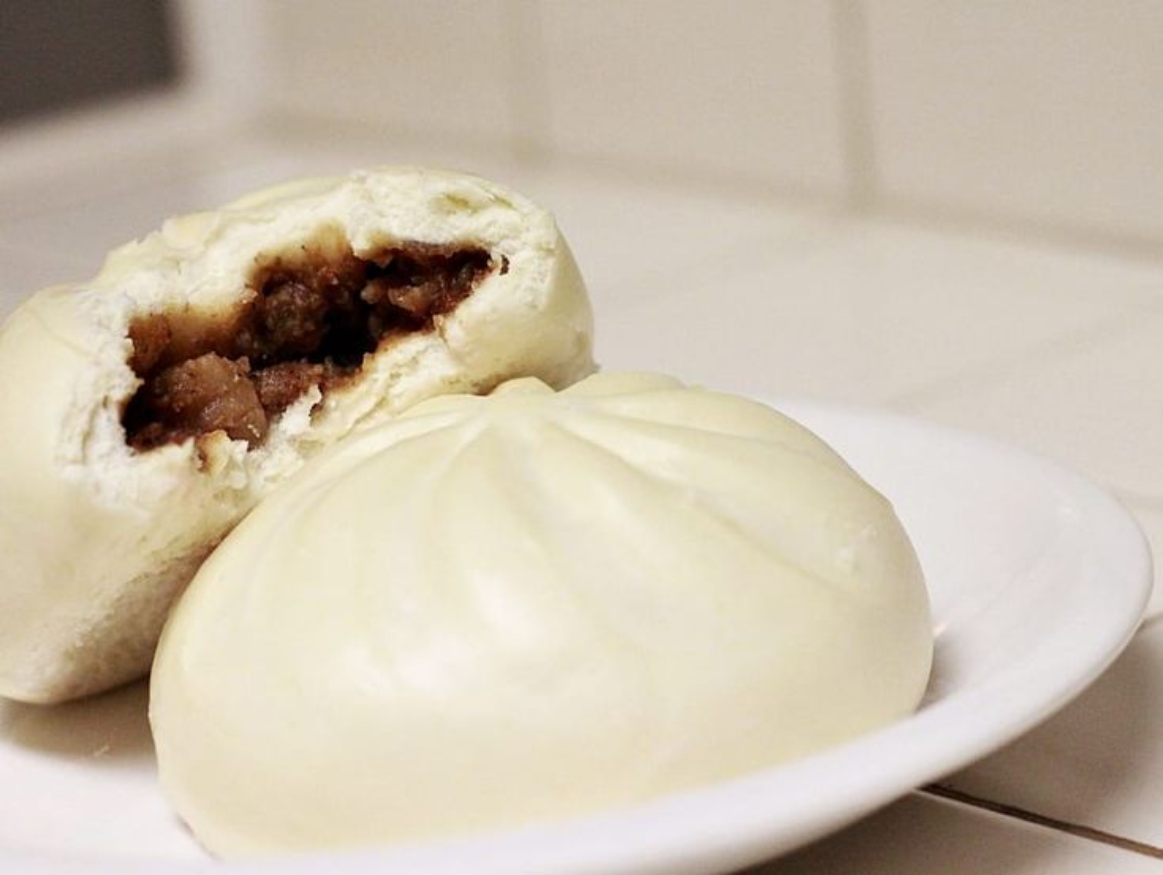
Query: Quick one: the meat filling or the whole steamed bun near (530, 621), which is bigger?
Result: the whole steamed bun
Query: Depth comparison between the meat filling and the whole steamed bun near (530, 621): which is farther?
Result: the meat filling
